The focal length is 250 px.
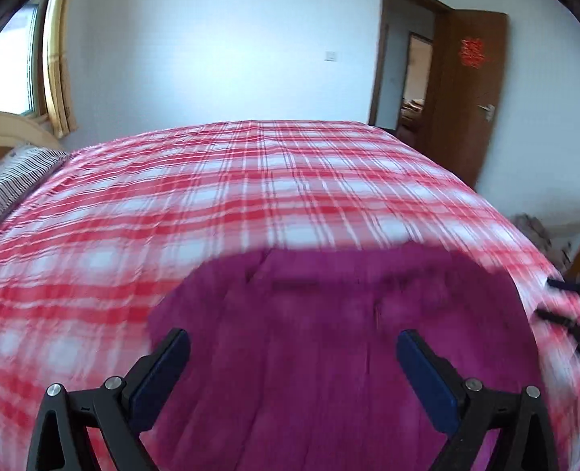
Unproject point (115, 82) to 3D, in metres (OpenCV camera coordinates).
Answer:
(-1.319, -1.204, 1.267)

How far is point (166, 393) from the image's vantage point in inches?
2.77

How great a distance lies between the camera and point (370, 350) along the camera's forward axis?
200 millimetres

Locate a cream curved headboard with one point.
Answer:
(4, 130)

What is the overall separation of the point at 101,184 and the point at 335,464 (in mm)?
707

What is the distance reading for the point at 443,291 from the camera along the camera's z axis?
0.841ft

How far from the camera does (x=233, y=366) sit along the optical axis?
183 millimetres

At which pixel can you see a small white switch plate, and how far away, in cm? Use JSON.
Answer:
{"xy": [331, 54], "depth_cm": 154.2}

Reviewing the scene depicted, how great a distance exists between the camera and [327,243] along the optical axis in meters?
0.335

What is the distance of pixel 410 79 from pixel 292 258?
3798 mm

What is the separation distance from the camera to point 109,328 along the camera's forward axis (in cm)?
20.9

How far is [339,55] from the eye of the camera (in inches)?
61.07

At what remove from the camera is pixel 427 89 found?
5.945 ft

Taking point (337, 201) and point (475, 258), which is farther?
point (337, 201)

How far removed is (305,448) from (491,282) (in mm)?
339

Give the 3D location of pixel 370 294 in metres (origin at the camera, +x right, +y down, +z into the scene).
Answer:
(0.088, 0.064, 0.255)

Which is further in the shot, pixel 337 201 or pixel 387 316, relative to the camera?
pixel 337 201

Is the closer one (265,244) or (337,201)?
(265,244)

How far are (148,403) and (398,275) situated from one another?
0.940 ft
